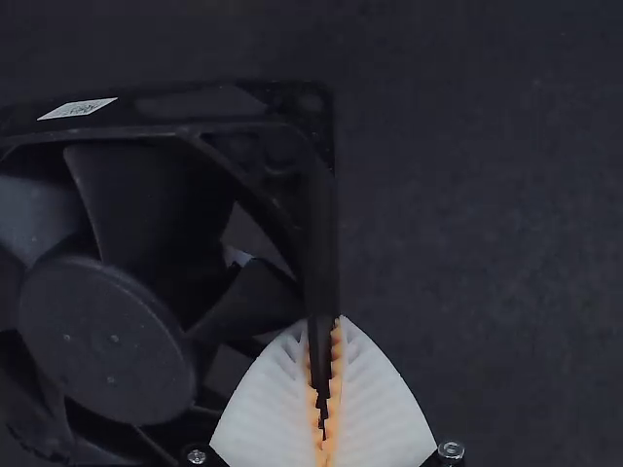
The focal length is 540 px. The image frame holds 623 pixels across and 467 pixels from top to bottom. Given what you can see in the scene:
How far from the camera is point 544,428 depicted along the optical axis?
273 mm

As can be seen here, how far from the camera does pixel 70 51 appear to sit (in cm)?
24.6

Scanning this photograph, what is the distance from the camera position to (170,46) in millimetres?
239

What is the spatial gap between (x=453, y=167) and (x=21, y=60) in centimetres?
24.9

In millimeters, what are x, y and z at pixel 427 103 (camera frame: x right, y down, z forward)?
(49, -64, 230)

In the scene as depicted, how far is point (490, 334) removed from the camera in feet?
0.85

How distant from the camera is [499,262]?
24.8 cm

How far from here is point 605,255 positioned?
0.24 m

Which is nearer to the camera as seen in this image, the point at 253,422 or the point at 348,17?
the point at 253,422

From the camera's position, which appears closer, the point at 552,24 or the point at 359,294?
the point at 552,24

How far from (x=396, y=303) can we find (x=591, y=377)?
0.12 metres

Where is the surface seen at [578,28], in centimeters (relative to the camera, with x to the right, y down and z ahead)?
(12.3, -10.3, 20.5)

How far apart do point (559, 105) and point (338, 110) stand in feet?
0.34

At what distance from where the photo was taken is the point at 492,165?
0.23 meters

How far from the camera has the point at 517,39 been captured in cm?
21.3

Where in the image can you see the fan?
(146, 283)

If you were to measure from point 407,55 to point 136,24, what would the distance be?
5.34 inches

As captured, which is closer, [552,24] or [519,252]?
[552,24]
